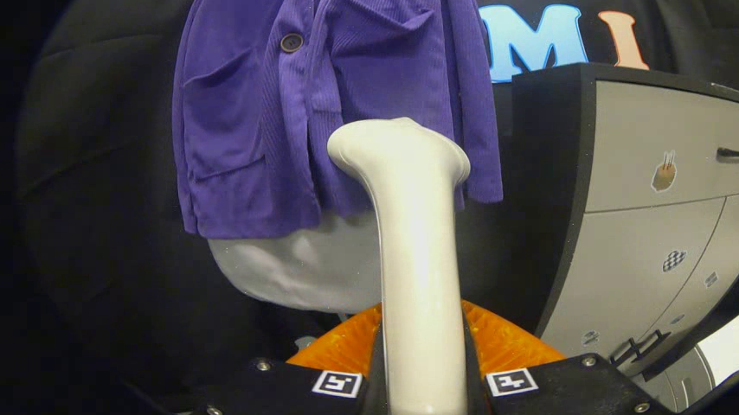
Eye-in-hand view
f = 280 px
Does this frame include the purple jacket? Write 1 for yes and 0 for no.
1
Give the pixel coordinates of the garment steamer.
414,265
